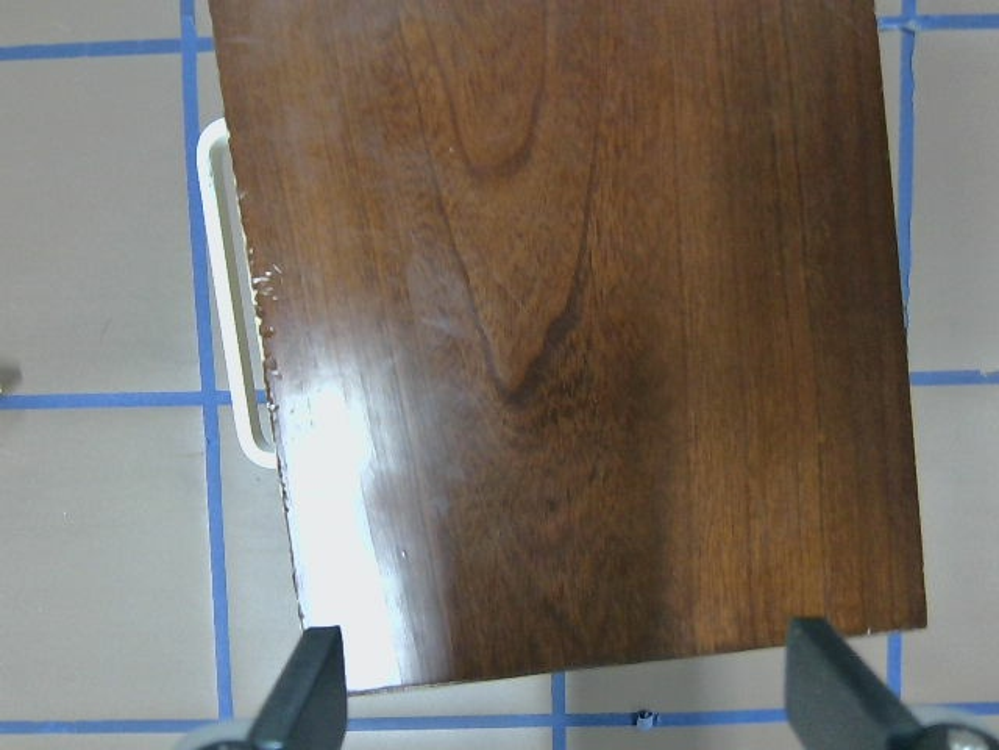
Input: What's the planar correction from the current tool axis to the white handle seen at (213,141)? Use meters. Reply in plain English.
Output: The end effector points straight at the white handle seen at (213,141) after shifting 0.152 meters left and 0.148 meters up.
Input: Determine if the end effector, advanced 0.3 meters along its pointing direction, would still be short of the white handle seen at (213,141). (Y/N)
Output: N
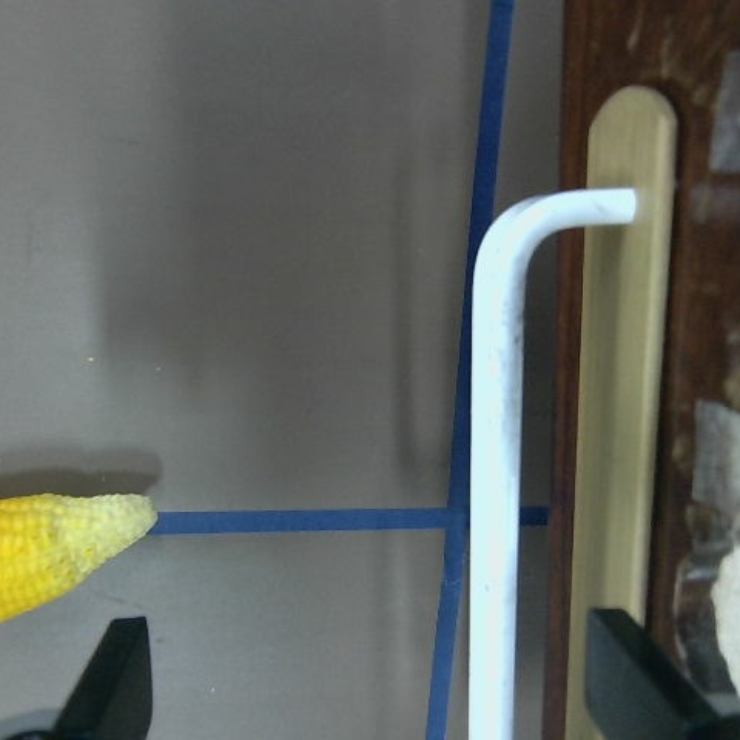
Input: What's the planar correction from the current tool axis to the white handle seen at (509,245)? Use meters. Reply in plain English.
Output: The end effector points straight at the white handle seen at (509,245) after shifting 0.030 meters right and 0.085 meters up.
